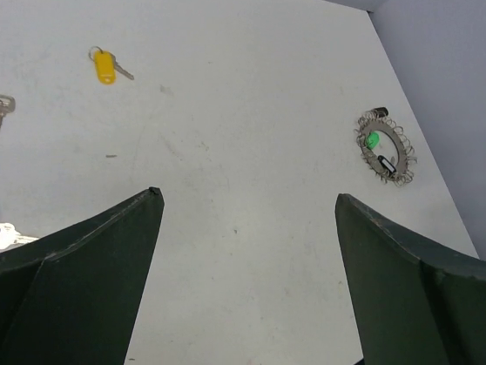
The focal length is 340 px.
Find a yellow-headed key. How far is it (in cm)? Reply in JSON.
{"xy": [106, 66], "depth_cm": 45.1}
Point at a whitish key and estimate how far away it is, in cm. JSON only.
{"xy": [3, 235], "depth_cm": 32.9}
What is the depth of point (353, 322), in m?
0.506
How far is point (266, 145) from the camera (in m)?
0.547
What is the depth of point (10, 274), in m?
0.061
